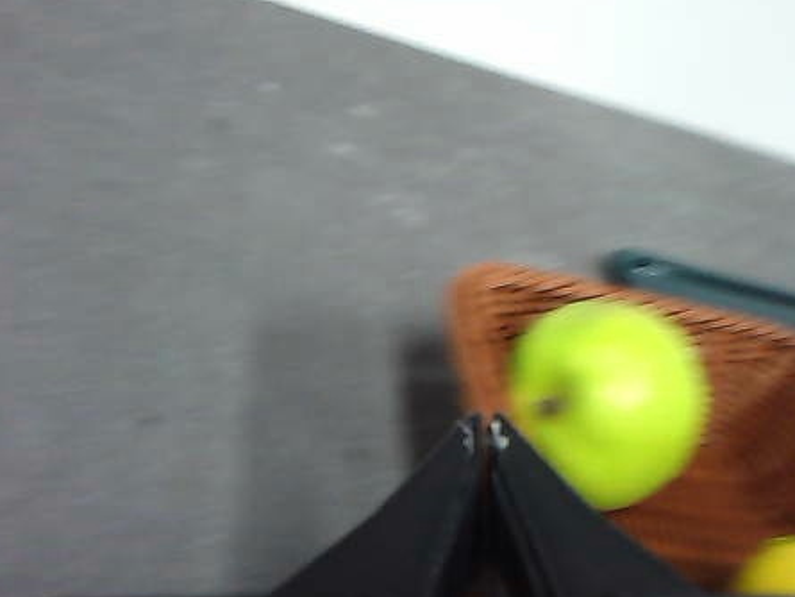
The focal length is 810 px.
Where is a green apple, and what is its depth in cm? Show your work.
Location: (608, 376)
Edge pixels: (538, 319), (685, 465)
Span in pixels = √((685 − 538)² + (465 − 319)²) = 207 px
Actual span ≈ 7.1 cm
Distance = focal length × actual span / span in pixels = 810 × 7.1 / 207 = 27.8 cm
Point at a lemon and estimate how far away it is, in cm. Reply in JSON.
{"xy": [790, 563], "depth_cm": 25.0}
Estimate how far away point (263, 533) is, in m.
0.26
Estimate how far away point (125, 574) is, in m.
0.23
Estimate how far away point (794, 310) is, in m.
0.57
